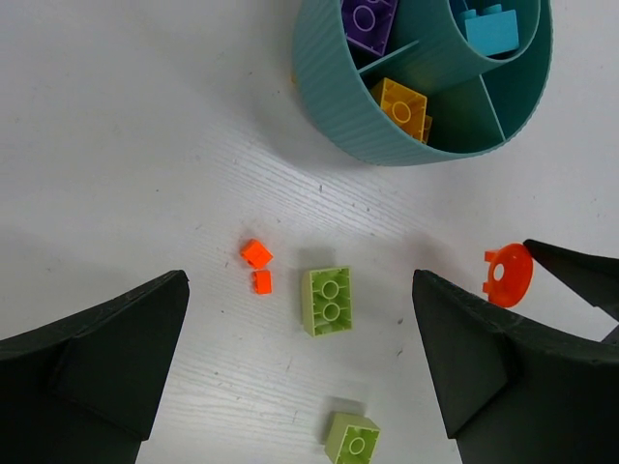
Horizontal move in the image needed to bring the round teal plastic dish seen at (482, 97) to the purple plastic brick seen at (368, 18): left.
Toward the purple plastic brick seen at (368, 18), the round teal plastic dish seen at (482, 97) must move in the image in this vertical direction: up.
